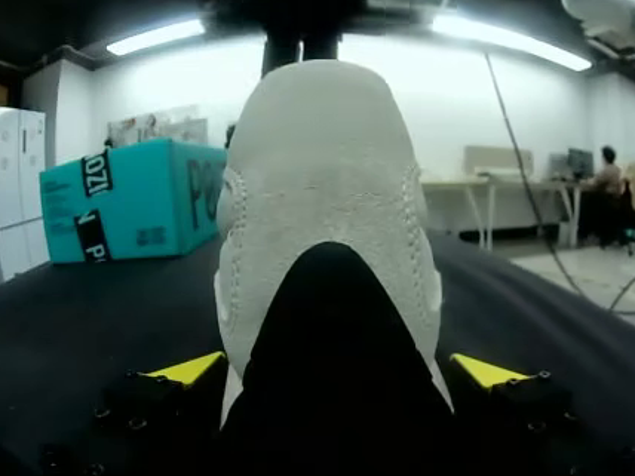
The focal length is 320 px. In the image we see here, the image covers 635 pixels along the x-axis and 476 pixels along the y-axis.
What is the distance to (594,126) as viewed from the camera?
301.4 cm

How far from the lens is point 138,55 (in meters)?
2.75

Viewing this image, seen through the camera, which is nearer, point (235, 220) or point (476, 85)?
point (235, 220)

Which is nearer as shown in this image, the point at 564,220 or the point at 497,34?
the point at 497,34

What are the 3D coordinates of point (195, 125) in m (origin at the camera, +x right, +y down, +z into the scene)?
(-1.179, -1.073, 2.701)

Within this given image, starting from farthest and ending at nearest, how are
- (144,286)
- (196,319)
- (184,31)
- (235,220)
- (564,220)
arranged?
(564,220), (184,31), (144,286), (196,319), (235,220)

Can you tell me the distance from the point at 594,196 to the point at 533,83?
1650 mm

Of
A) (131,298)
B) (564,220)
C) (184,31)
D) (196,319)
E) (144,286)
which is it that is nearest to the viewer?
(196,319)

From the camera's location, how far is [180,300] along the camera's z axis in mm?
243

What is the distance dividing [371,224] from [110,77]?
4.13m

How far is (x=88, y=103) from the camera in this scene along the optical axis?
9.098 feet

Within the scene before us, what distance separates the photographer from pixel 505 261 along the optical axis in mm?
278

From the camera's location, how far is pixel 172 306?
0.762ft

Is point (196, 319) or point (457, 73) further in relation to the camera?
point (457, 73)

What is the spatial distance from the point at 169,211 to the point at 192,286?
0.15 meters

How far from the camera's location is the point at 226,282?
0.10 meters

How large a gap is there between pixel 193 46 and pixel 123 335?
360.1cm

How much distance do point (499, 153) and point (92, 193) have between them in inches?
145.42

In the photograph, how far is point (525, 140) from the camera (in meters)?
3.07

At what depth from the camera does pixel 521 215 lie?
3214 mm

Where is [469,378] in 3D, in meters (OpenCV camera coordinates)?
(0.046, 0.044, 0.082)

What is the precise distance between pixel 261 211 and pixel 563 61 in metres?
4.80

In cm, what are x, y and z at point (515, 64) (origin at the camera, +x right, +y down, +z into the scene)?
(242.2, -220.8, 289.7)
